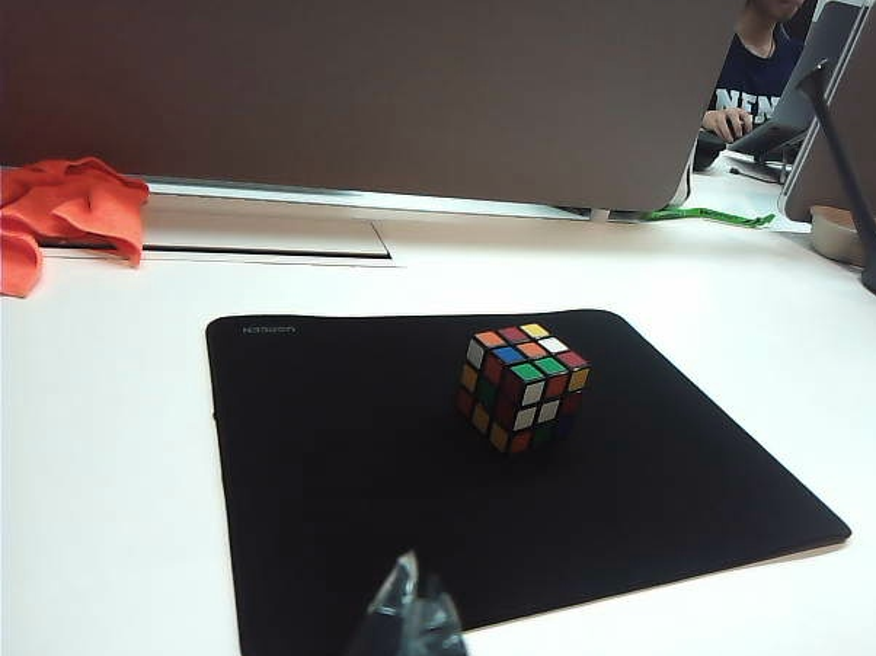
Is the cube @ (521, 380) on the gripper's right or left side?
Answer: right
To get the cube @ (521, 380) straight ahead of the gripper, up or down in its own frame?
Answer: down
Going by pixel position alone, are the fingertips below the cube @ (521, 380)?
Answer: yes
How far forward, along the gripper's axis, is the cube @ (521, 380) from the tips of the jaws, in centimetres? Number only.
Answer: 26.4
